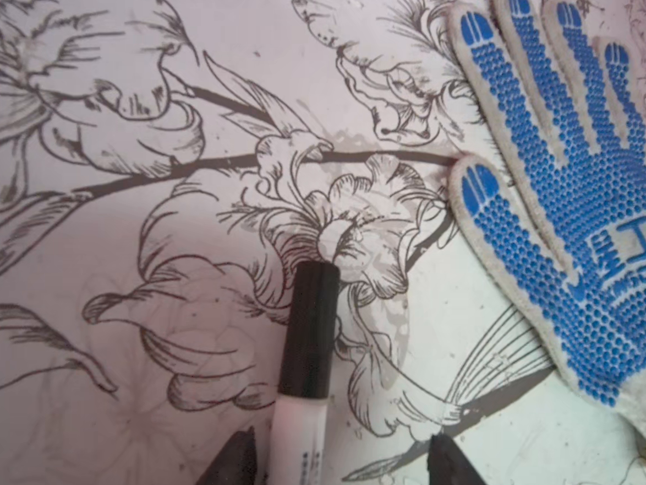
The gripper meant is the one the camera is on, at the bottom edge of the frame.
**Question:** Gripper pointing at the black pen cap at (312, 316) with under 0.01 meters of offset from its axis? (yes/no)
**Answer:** no

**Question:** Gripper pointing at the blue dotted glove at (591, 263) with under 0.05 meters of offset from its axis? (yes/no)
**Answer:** no

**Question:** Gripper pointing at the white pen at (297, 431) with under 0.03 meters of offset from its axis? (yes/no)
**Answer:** yes

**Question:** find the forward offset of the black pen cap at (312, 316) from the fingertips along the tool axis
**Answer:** 2 centimeters

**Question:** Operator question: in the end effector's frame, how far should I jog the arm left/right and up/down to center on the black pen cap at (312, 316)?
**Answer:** left 1 centimeter and up 3 centimeters

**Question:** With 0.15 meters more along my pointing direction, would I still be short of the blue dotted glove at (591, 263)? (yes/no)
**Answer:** no

